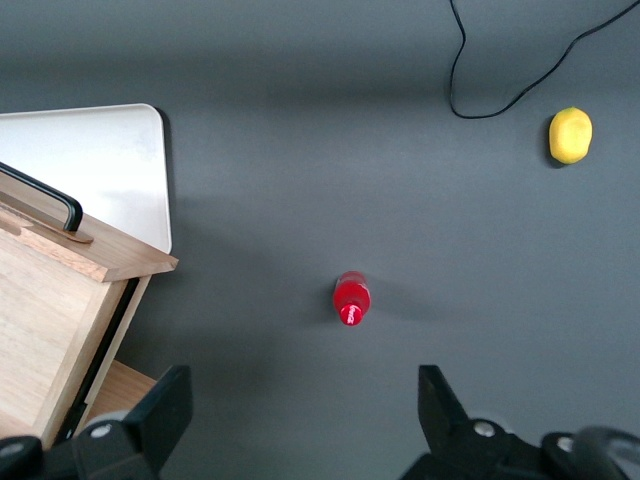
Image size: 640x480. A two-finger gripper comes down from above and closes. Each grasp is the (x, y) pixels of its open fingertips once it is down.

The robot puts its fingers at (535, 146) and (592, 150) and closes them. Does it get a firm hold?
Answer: Yes

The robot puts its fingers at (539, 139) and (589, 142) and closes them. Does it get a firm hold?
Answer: Yes

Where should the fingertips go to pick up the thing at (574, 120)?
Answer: [[562, 108], [563, 167]]

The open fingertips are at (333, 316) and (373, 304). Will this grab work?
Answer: Yes

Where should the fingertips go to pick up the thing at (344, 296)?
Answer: [[331, 305], [374, 303]]

